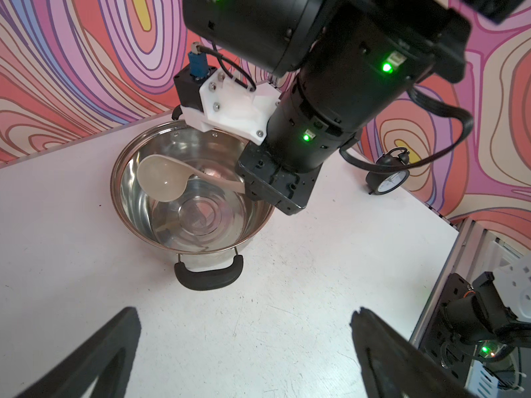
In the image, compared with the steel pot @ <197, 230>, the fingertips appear lower.
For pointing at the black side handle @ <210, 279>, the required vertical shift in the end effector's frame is down.
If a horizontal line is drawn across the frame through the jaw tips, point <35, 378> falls below it.
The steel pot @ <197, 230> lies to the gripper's left.
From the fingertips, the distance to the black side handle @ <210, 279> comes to 178mm.
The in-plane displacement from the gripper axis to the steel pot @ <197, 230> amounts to 94mm left and 162mm down.
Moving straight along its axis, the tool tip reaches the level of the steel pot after 293mm.
